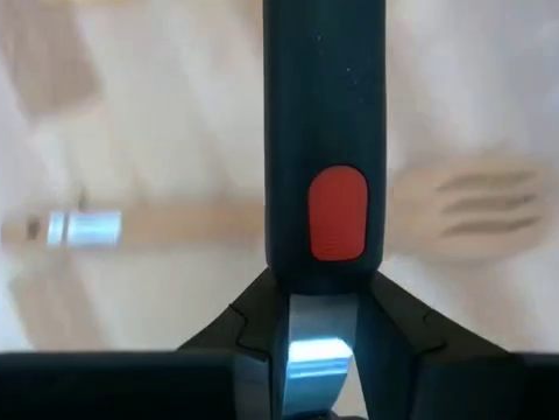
the spot at pixel column 358, row 26 distance from viewpoint: 8 centimeters
depth reading for the spot at pixel column 351, row 397: 20 centimeters
range to the spot at pixel column 302, row 21: 8 centimeters
the spot at pixel column 11, row 156 distance from the spot at pixel column 64, row 310: 9 centimeters
the spot at pixel column 11, row 156 camera distance: 21 centimeters
the spot at pixel column 457, row 319 vs the spot at pixel column 366, row 127 farther: the spot at pixel column 457, row 319
distance from camera to the spot at pixel column 64, row 310: 21 centimeters
true distance the spot at pixel column 351, row 397 to the spot at pixel column 366, row 127: 17 centimeters
